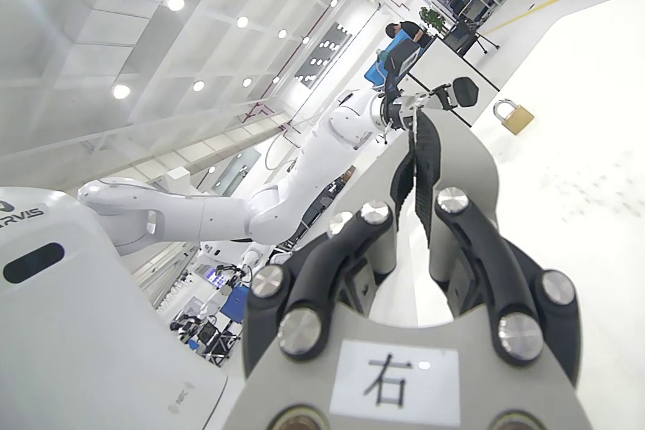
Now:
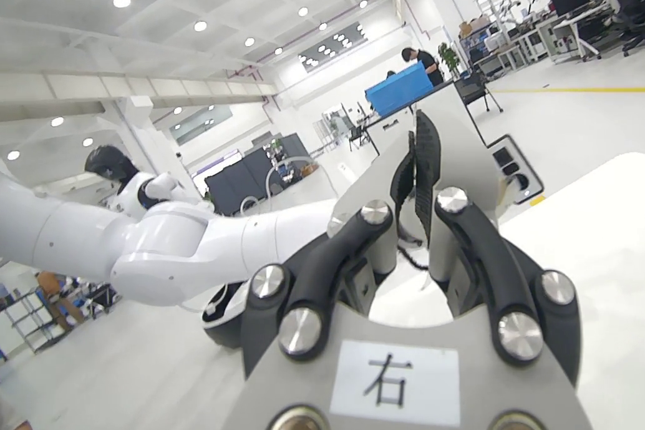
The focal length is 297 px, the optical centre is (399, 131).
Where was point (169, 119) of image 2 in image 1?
[209, 179]
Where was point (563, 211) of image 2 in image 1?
[523, 80]
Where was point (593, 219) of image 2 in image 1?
[540, 74]
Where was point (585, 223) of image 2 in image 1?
[535, 79]
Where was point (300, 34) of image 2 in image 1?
[289, 56]
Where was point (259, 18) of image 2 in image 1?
[247, 55]
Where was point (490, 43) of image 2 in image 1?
out of view
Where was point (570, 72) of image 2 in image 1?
out of view
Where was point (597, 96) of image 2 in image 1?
out of view
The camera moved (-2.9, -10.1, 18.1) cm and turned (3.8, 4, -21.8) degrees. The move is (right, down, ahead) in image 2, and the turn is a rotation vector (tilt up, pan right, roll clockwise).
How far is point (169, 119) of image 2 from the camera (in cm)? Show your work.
In image 1: (209, 179)
Lens distortion: too large to triangulate
Depth ≈ 560.2 cm
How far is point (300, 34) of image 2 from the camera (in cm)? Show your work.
In image 1: (289, 56)
Lens distortion: small
With the camera's turn undone = (289, 56) rotated by (-3.8, -4, 21.8) degrees = (300, 35)
Shift in y = 35 − 34 = 1 px, too small to triangulate
Depth ≈ 633.7 cm
